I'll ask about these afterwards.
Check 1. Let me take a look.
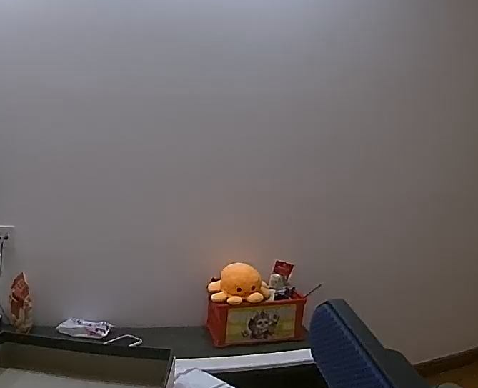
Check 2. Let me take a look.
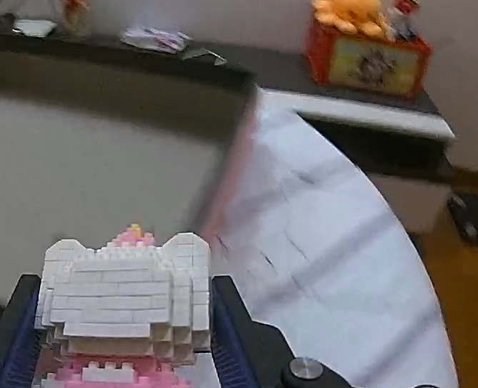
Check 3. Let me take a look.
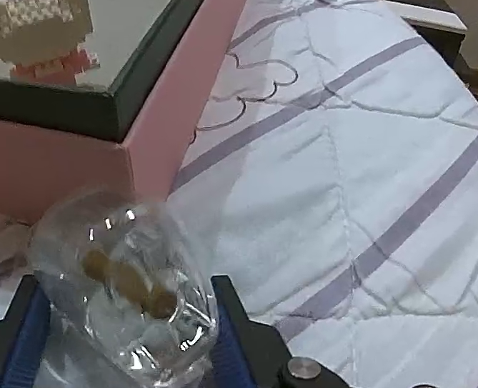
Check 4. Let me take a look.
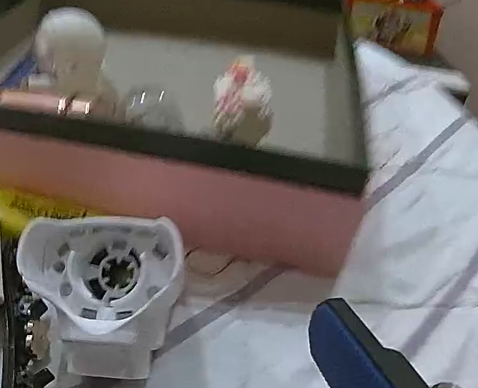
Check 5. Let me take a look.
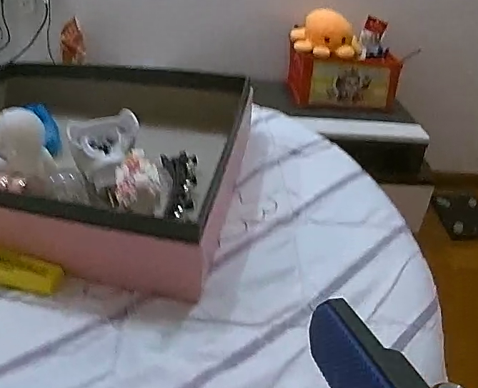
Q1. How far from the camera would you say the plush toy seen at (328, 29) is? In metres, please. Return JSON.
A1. {"result_m": 1.18}

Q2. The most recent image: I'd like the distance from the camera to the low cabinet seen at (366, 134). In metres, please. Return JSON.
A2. {"result_m": 1.18}

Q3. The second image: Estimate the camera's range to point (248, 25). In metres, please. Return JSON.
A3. {"result_m": 1.28}

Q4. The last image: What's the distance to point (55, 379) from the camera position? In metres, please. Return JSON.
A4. {"result_m": 0.20}

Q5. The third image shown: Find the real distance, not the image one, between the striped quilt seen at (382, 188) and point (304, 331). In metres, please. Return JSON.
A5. {"result_m": 0.06}

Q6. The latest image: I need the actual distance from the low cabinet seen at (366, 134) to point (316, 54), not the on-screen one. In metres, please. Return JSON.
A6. {"result_m": 0.26}

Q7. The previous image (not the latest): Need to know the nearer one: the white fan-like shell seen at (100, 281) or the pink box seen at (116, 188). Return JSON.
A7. {"result": "white fan-like shell"}

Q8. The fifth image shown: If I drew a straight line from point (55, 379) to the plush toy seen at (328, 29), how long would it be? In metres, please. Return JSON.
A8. {"result_m": 1.18}

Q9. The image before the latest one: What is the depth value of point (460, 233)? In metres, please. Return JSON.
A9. {"result_m": 0.22}

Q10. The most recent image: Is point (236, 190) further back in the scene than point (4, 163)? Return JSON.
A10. {"result": true}

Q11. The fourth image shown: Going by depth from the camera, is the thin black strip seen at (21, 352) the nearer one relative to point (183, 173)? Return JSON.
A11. {"result": true}

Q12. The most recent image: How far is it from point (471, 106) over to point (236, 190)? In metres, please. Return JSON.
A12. {"result_m": 1.58}

